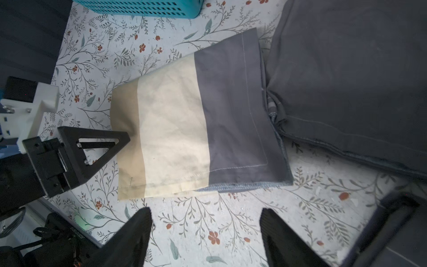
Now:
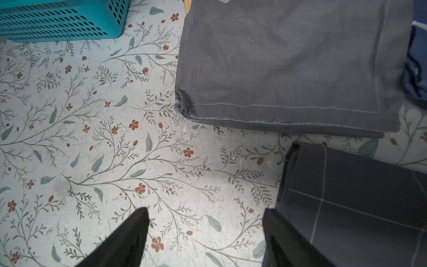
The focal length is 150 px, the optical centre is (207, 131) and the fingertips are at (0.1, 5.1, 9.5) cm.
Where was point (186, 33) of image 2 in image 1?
[286, 26]
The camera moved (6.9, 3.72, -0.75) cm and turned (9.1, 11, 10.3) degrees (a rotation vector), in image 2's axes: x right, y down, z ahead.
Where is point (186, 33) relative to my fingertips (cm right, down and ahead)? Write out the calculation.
Match in image 1: (286, 26)
Lens distortion: small
Corrected for the turn = (286, 26) rotated by (-9.1, -11, -10.3) degrees = (232, 55)
Shift in x = 232 − 186 = 46 px
Pixels from centre = 232 − 207 = 25 px
Depth = (focal length × move right − pixels from centre × move ahead) ÷ shift = (150 × 6.9 − 25 × (-0.75)) ÷ 46 = (1035 − (-18.75)) ÷ 46 = 1053.75 ÷ 46 = 22.9 cm
Right of the camera ≈ -3.2 cm
Down from the camera ≈ -13.9 cm
Offset = (right, down, depth) − fingertips = (-3.2, -13.9, 22.9) − (0.1, 5.1, 9.5) = (-3.3, -19.0, 13.4) cm
Between the fingers? no
